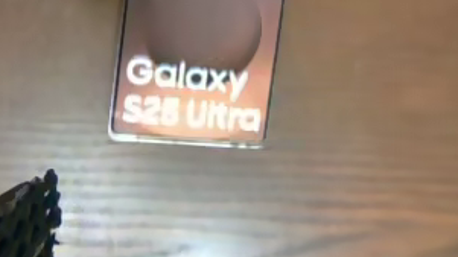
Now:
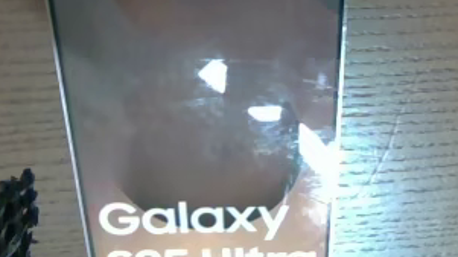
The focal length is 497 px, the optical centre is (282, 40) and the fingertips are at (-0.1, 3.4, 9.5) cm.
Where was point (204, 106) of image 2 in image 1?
out of view
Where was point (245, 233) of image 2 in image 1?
[218, 92]
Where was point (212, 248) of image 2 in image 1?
[195, 102]
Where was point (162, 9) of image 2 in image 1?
out of view
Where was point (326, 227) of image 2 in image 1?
[268, 93]
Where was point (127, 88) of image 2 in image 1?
out of view
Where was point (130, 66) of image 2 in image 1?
out of view
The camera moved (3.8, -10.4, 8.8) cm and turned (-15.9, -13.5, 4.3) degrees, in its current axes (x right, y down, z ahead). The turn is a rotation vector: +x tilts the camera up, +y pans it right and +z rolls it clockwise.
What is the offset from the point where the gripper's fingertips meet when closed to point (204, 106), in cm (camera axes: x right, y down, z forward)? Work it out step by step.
In image 1: out of view, so can't triangulate
Depth by eye ≈ 13.9 cm
Right of the camera = (x - centre x) · depth / focal length = (204 - 282) · 13.9 / 497 = -2.2 cm
Down from the camera = (y - centre y) · depth / focal length = (106 - 40) · 13.9 / 497 = 1.8 cm
Offset = (right, down, depth) - fingertips = (-2.2, 1.8, 13.9) - (-0.1, 3.4, 9.5) = (-2.1, -1.6, 4.4) cm
Would the fingertips close on that exact spot? no
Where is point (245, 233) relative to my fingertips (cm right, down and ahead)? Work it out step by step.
In image 1: (218, 92)
Lens distortion: small
Corrected for the turn = (218, 92) rotated by (15.9, 13.5, -4.3) degrees = (335, -47)
Disparity in y = -47 - 233 = -280 px
Pixels from centre = -47 - 40 = -87 px
Depth = (focal length · move down - pixels from centre · move ahead) / disparity = (497 · (-10.4) - (-87) · 8.8) / (-280) = (-5168.8 - (-765.6)) / (-280) = -4403.2 / (-280) = 15.7 cm
Right of the camera = (x - centre x) · depth / focal length = (245 - 282) · 15.7 / 497 = -1.2 cm
Down from the camera = (y - centre y) · depth / focal length = (233 - 40) · 15.7 / 497 = 6.1 cm
Offset = (right, down, depth) - fingertips = (-1.2, 6.1, 15.7) - (-0.1, 3.4, 9.5) = (-1.1, 2.7, 6.2) cm
Would the fingertips close on that exact spot? no
